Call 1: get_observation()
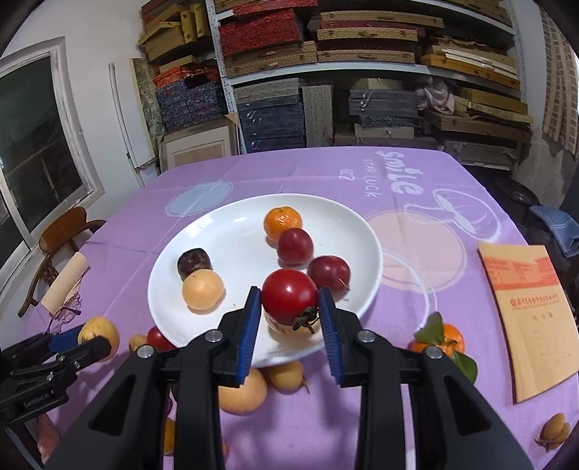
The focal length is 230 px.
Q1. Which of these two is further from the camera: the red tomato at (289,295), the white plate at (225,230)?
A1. The white plate.

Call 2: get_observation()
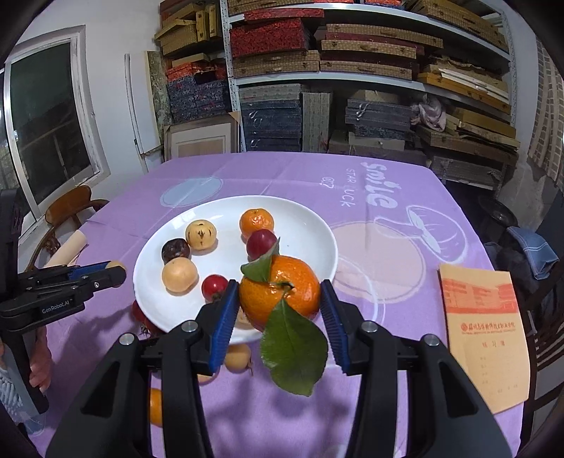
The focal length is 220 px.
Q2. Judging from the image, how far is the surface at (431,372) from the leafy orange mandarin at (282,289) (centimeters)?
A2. 7.3 cm.

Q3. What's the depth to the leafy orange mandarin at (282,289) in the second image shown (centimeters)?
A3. 9.9 cm.

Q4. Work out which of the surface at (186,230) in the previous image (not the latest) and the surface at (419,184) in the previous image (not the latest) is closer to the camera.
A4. The surface at (186,230) in the previous image (not the latest).

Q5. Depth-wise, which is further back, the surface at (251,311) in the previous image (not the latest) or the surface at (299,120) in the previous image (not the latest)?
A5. The surface at (299,120) in the previous image (not the latest).

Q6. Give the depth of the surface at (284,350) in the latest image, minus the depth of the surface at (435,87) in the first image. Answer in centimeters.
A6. -85.2 cm.

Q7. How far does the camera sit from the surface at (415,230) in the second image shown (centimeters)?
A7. 31.6 cm.

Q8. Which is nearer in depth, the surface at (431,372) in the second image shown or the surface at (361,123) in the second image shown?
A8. The surface at (431,372) in the second image shown.

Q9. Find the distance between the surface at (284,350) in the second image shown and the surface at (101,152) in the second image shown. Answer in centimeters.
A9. 161.8 cm.

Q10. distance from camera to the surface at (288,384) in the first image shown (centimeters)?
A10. 14.7 cm.

